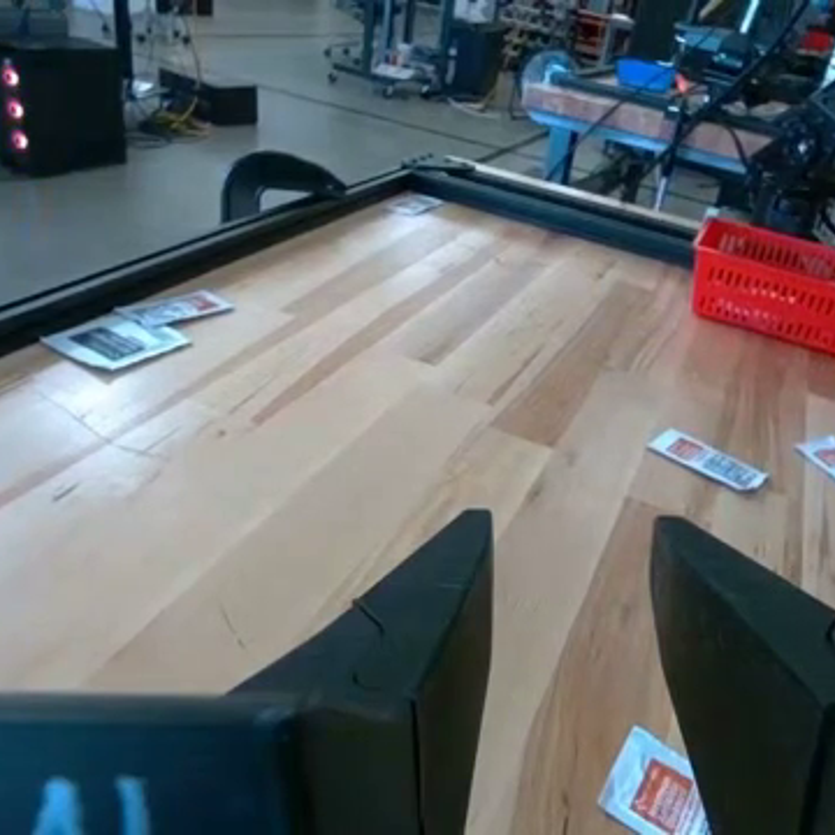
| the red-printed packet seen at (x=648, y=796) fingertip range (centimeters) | 16.6 |
